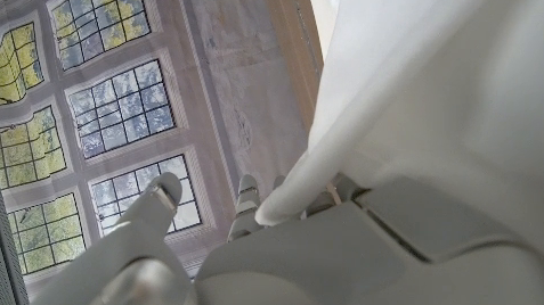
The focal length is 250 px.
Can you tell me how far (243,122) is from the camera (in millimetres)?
606

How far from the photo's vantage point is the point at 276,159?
608 millimetres

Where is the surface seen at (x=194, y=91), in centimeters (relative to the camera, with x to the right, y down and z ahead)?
(-19.1, -13.5, 60.3)

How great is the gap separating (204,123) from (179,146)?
79mm

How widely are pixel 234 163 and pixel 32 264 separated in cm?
61.1

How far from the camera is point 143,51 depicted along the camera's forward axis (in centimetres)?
60.6

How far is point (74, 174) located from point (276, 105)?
549mm

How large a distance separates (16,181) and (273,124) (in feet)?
2.362

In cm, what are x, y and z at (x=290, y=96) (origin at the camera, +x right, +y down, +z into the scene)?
(4.0, -12.2, 61.6)

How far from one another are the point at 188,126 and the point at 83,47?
345 millimetres

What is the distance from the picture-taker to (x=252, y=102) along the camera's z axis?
0.610 m

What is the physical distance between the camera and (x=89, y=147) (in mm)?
607

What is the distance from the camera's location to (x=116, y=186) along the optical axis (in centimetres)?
59.6

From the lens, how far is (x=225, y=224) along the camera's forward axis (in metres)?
0.594

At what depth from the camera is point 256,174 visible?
1.980 feet

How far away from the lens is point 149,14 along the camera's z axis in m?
0.610

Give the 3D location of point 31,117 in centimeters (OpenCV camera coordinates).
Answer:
(-67.6, -9.0, 64.7)

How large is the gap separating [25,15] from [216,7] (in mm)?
540
